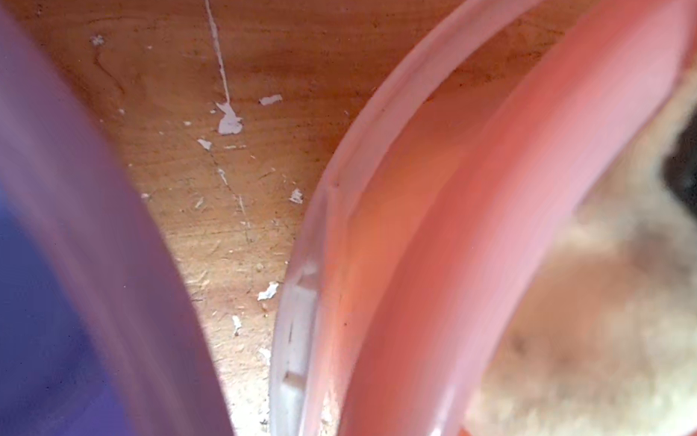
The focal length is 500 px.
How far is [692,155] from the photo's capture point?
67 mm

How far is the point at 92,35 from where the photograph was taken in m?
0.203

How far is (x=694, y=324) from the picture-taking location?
84 millimetres

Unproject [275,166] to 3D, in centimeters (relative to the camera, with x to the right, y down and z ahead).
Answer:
(-3.3, -2.2, 23.4)

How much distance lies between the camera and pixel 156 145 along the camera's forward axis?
216 millimetres

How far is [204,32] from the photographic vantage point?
21.6 cm

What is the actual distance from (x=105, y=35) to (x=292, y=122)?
0.082 meters

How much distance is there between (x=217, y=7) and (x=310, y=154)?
2.78 inches

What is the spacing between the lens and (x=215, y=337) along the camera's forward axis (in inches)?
9.28

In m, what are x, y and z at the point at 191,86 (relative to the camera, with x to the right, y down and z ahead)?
(-0.066, -0.052, 0.218)

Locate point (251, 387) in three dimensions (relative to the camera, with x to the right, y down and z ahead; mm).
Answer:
(-46, 77, 245)

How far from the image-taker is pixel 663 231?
80 millimetres

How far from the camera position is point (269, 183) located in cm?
23.4

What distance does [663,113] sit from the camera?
0.224 ft
